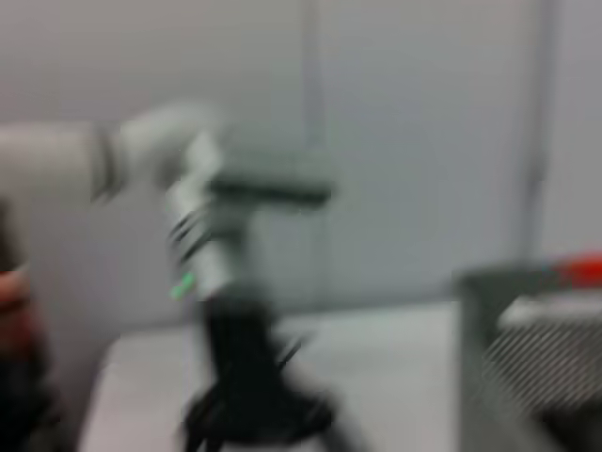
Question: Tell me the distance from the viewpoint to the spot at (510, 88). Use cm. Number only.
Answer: 74.3

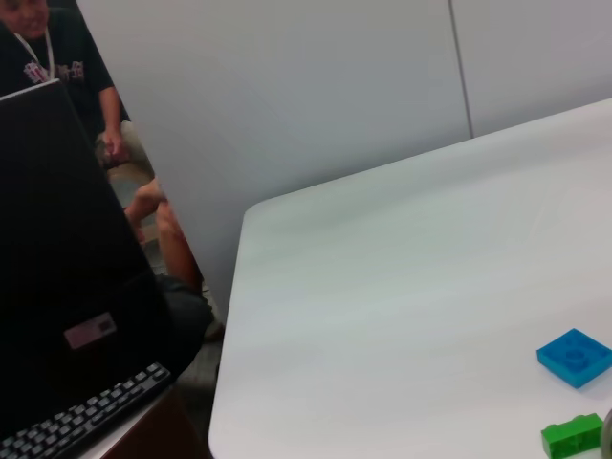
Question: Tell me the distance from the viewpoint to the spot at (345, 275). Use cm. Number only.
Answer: 52.3

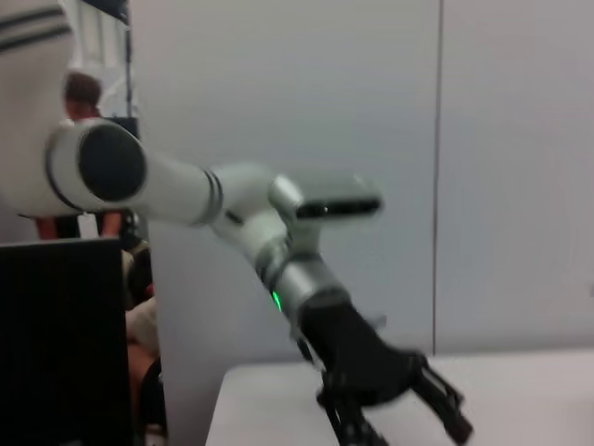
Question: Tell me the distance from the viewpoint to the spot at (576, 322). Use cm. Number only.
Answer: 79.5

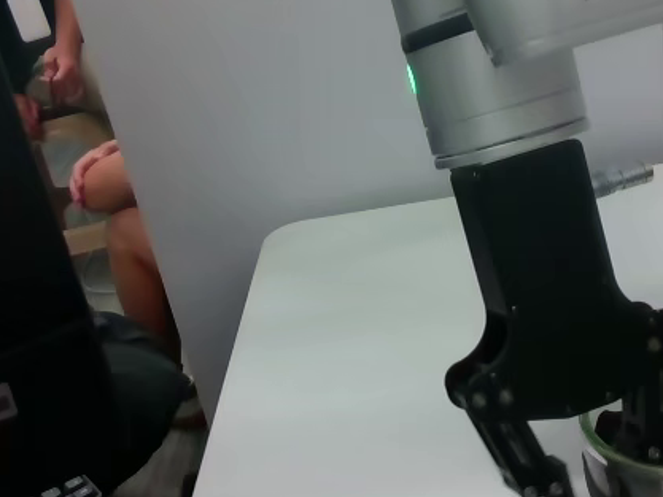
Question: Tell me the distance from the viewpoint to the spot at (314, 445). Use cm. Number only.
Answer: 46.5

